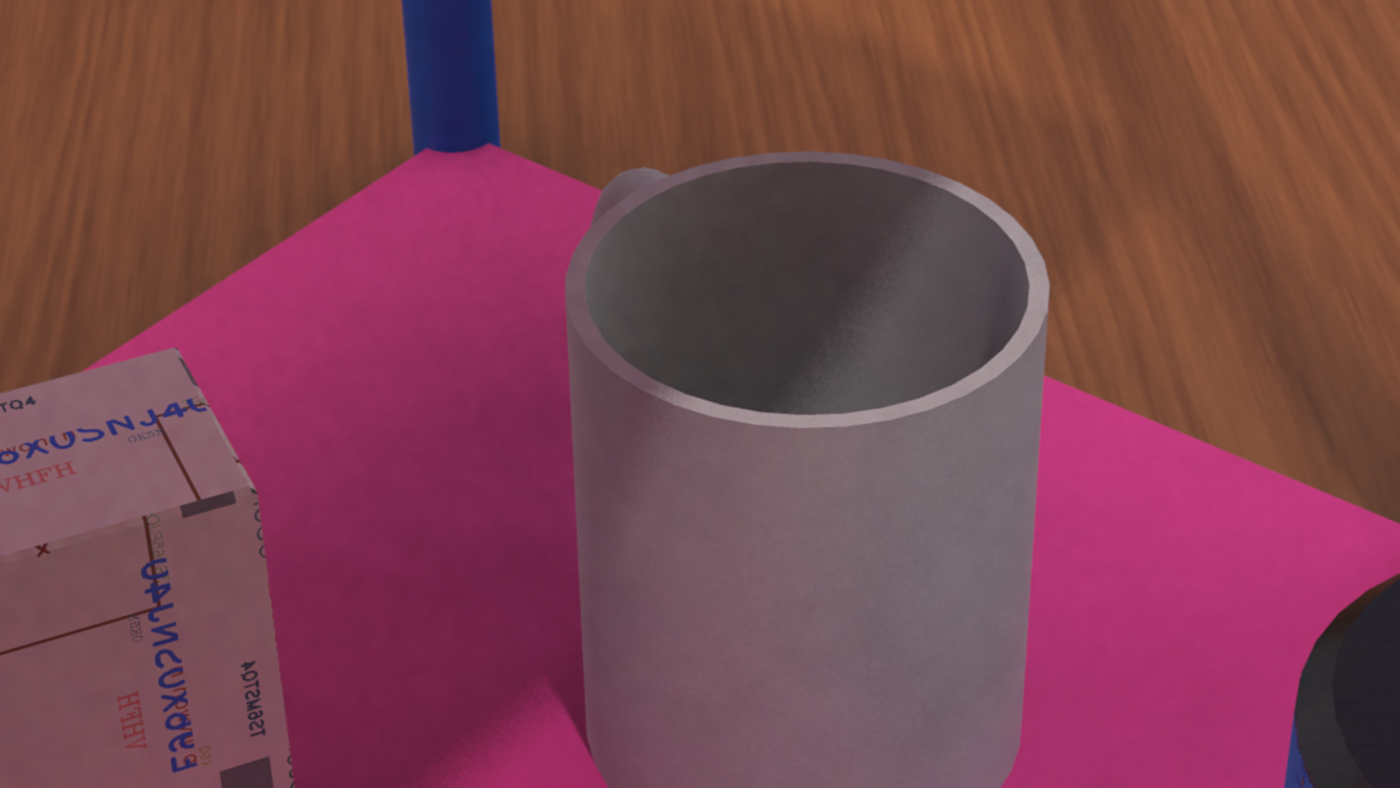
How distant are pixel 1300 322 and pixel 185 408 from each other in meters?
0.268

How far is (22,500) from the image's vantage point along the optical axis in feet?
1.420

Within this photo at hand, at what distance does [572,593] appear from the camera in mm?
553

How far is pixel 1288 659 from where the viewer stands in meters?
0.537

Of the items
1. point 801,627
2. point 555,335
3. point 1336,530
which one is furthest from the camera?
point 555,335

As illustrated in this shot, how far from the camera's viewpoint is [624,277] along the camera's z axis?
0.496 m

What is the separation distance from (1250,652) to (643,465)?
0.133m

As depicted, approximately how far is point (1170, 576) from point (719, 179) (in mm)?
118

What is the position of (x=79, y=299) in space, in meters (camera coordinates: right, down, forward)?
(-0.128, -0.019, 0.646)

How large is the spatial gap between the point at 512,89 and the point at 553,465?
0.499ft

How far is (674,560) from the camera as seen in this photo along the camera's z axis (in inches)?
18.41

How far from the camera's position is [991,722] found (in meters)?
0.499

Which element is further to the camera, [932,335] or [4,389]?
[4,389]

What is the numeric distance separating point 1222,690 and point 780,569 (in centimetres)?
10.6

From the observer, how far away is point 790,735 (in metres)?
0.481

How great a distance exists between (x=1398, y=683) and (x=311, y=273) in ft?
1.004

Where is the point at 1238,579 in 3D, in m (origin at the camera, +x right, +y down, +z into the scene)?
(0.095, 0.033, 0.554)

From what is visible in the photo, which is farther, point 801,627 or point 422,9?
point 422,9

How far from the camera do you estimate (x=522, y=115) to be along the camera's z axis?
701mm

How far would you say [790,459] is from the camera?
44.9 cm

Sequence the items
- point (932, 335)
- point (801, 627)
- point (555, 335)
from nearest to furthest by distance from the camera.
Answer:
point (801, 627) < point (932, 335) < point (555, 335)

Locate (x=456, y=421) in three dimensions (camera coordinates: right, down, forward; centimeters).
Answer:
(-4.6, 0.5, 59.4)

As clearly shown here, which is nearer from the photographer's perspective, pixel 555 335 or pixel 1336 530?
pixel 1336 530
